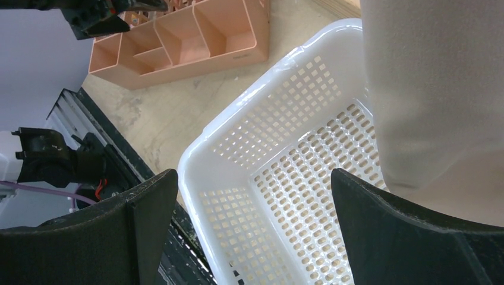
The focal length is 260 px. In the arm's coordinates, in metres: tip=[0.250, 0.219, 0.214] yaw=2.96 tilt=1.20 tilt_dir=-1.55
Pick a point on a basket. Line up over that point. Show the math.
Basket: pixel (207, 142)
Where the gripper would land: (328, 194)
Error right in the image ≈ -0.113 m
Error up in the image ≈ 0.057 m
Image right, in the arm's axes = (cos(yaw), sin(yaw)) = (cos(2.96), sin(2.96)) = (-0.984, 0.181)
Image up, in the arm's axes = (-sin(yaw), cos(yaw)) = (-0.181, -0.984)
Move = error right · image right + error up · image up = -0.113 · (-0.984, 0.181) + 0.057 · (-0.181, -0.984) = (0.101, -0.077) m
Goal = tip + move = (0.250, 0.219) + (0.101, -0.077) = (0.351, 0.142) m
Length of the move = √(0.101² + (-0.077)²) = 0.127 m
Lined up to begin with (within 0.02 m)? 0.127 ≥ 0.02, so no
